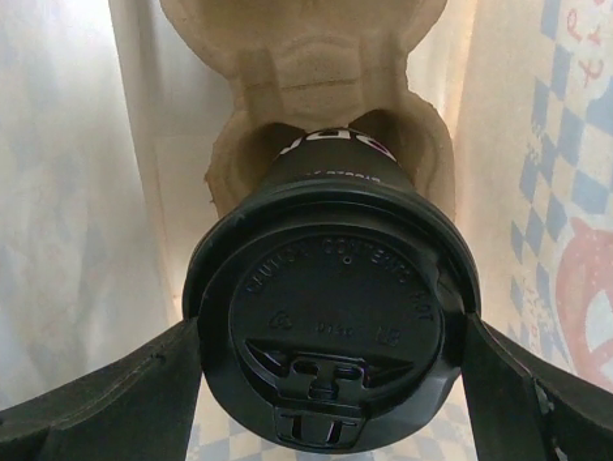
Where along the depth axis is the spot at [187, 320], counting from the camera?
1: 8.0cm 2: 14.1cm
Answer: 2
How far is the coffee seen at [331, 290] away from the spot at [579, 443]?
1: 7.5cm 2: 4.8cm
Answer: 1
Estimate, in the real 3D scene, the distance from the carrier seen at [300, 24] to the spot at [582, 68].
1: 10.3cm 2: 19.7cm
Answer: 1
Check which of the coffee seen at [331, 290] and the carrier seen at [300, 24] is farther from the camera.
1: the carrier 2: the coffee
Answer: 1
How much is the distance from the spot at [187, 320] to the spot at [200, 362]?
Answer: 1.2cm
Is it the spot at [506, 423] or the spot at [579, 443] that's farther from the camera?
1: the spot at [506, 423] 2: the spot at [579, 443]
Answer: 1
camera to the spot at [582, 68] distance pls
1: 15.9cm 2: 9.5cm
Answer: 1
